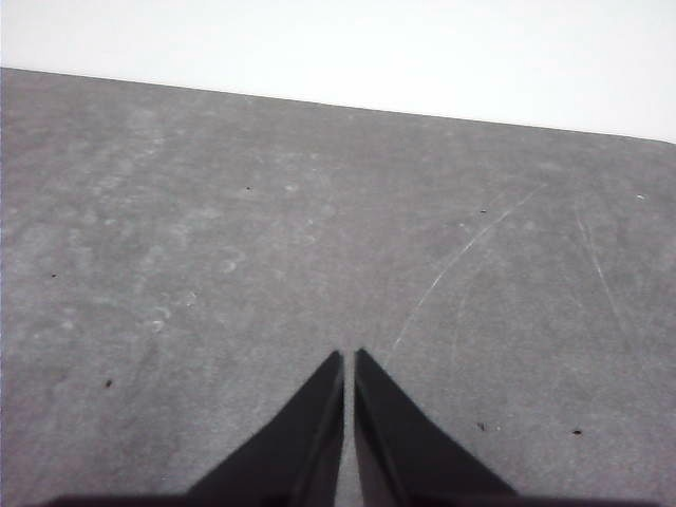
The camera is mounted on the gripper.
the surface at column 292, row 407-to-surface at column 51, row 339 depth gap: 6.9 in.
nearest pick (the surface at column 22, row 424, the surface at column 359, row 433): The surface at column 359, row 433.
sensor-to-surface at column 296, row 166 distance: 19.5 in.
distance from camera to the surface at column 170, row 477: 8.3 in.
